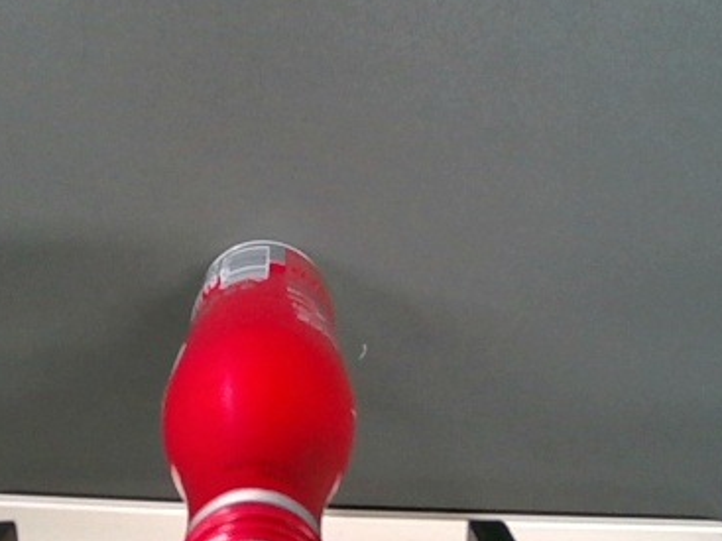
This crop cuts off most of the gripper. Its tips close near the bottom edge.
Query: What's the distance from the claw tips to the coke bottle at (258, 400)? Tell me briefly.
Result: About 0.030 m from the coke bottle at (258, 400).
